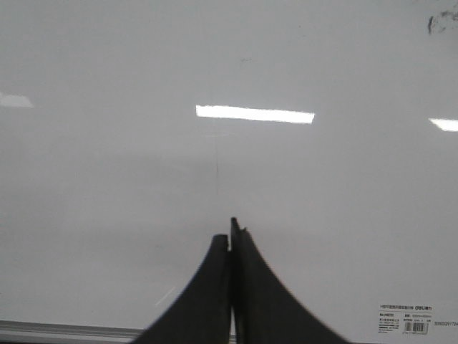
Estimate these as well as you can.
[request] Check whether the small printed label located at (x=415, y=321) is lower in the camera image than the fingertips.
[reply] Yes.
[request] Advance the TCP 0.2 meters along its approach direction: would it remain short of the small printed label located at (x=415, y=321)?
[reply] No.
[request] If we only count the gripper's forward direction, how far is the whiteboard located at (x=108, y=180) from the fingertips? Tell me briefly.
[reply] About 0.185 meters.
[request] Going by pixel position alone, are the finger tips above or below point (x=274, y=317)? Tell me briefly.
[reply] The finger tips appear above point (x=274, y=317) in the photo.
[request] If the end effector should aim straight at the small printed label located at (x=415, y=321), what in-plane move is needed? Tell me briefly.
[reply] 0.169 meters right and 0.178 meters down, roughly.
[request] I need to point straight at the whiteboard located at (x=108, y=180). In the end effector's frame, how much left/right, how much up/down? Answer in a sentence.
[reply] Move 0.108 meters left and 0.051 meters down.
